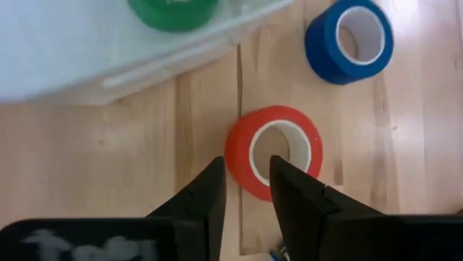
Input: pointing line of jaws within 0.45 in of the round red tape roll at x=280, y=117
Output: nope
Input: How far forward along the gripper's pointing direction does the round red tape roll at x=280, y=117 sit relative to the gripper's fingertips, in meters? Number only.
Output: 0.053
